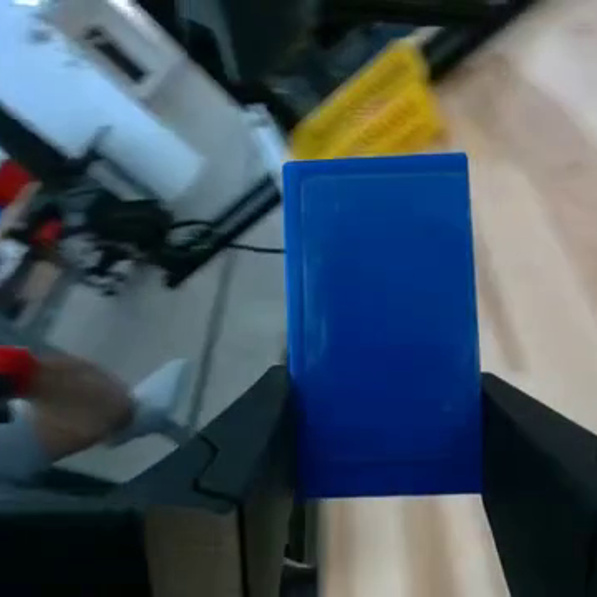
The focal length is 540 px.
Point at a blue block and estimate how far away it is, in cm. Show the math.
Position in the image: (378, 237)
Edges: (373, 159), (391, 494)
Size in the image = sqrt((391 - 373)^2 + (494 - 159)^2) = 335 px
Real size ≈ 6.1 cm
Distance = focal length * real size / size in the image = 540 * 6.1 / 335 = 9.8 cm
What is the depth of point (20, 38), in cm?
319.8
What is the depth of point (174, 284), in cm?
72.9
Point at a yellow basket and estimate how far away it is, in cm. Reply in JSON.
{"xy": [378, 118], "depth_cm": 46.7}
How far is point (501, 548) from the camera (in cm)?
8.7
